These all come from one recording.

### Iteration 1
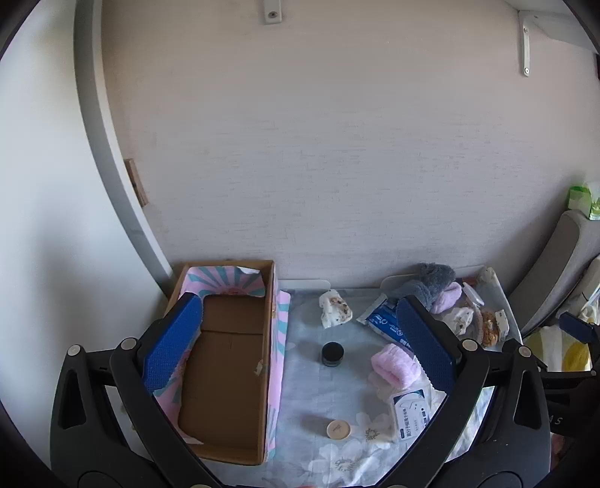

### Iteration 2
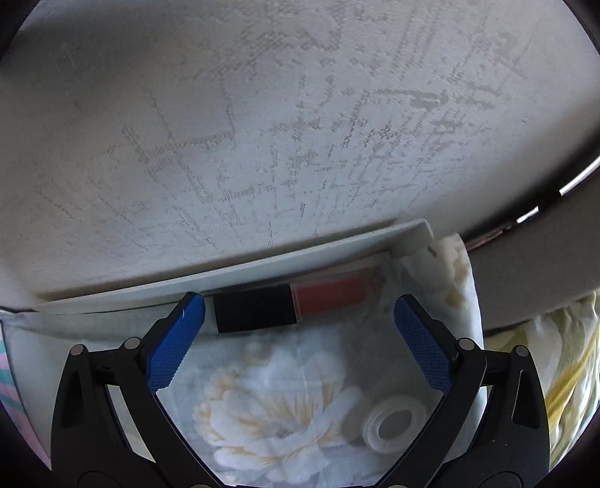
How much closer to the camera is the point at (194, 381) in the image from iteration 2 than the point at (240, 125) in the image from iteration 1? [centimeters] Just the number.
15.2
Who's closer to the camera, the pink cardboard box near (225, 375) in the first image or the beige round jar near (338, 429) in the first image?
beige round jar
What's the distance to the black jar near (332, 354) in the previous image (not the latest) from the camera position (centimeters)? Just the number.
34.4
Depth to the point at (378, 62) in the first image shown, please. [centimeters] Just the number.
20.8
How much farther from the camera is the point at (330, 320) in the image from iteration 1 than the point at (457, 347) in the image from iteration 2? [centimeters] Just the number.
34.5
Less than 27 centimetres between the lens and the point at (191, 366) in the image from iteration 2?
Yes
